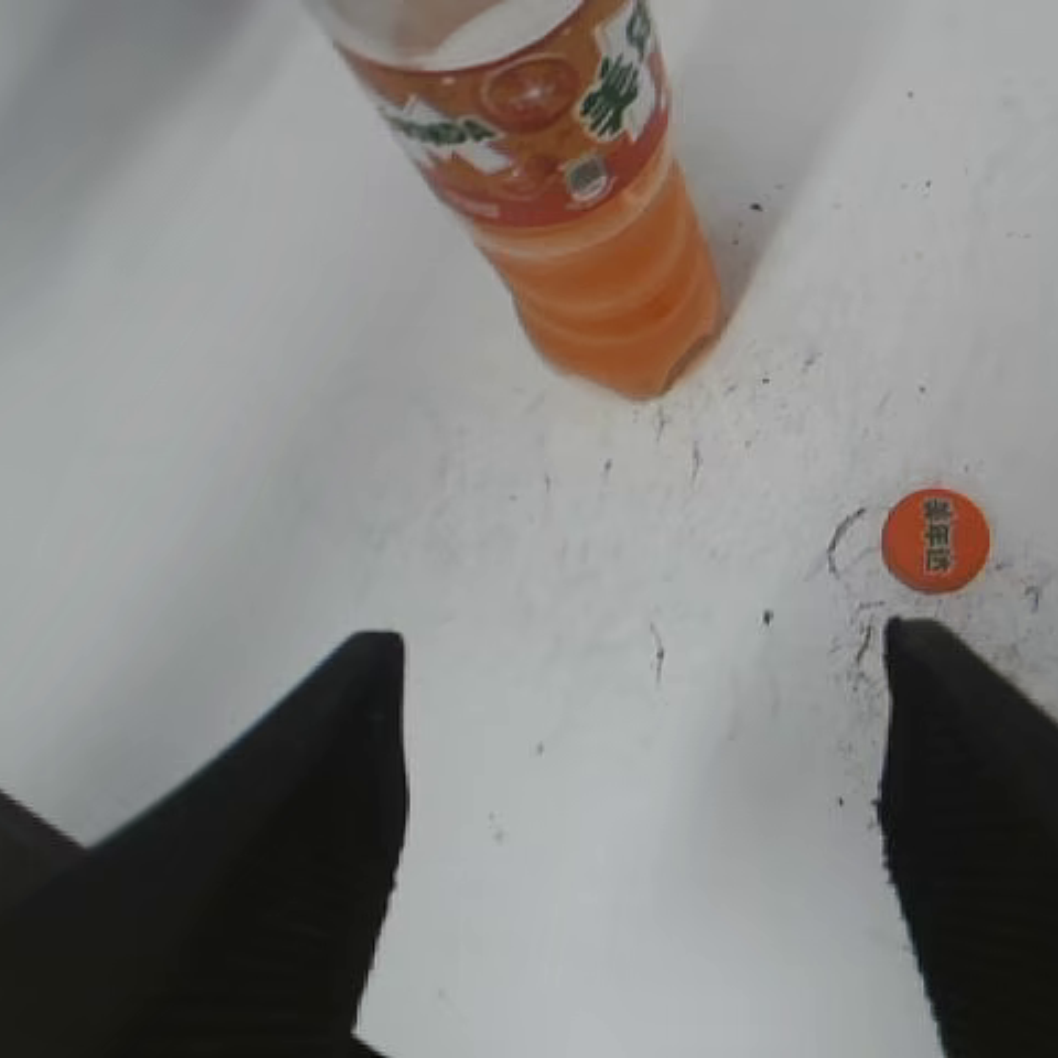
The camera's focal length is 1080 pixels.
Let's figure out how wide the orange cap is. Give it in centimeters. 2.9
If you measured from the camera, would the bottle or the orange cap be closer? bottle
